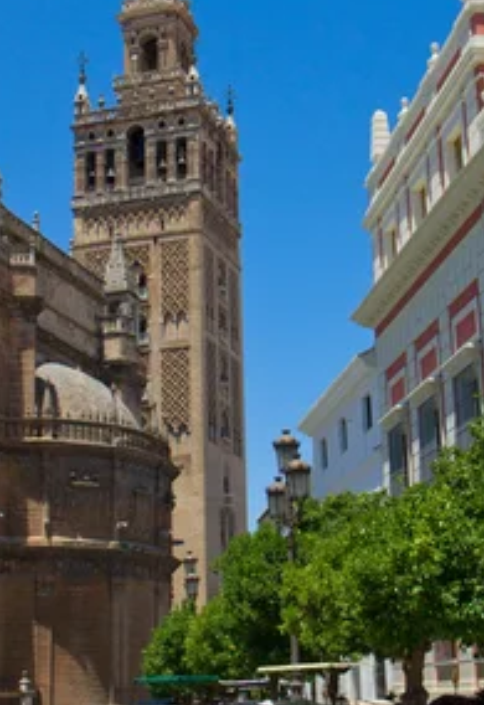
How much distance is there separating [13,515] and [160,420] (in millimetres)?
24962

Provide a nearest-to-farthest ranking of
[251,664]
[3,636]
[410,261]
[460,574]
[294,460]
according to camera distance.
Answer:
[460,574], [294,460], [410,261], [251,664], [3,636]

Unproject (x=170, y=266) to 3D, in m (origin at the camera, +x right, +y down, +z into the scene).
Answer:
(-3.87, -4.62, 72.60)

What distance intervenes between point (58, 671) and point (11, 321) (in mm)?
11469

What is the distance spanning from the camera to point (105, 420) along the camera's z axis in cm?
4684

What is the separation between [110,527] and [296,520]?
934 inches

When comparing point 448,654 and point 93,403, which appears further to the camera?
point 93,403

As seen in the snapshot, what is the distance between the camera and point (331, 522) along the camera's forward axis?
2924cm

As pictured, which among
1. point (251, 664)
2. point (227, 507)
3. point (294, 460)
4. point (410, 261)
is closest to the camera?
point (294, 460)

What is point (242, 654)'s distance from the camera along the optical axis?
114 feet

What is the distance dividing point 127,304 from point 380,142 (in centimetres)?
2646

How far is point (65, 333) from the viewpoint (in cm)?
5361

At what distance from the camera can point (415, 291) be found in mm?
28789

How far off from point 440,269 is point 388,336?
5.21 metres

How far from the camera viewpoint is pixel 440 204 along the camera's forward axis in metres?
25.2

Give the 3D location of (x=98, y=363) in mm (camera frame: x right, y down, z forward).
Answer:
(-5933, 439, 56119)

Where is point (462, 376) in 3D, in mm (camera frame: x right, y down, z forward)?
(4152, 442, 25244)

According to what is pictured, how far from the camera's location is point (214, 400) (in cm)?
7188

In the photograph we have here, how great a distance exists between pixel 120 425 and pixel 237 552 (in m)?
12.1

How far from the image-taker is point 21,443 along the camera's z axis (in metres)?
44.5

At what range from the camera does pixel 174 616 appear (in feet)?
146

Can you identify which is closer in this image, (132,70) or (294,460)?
(294,460)
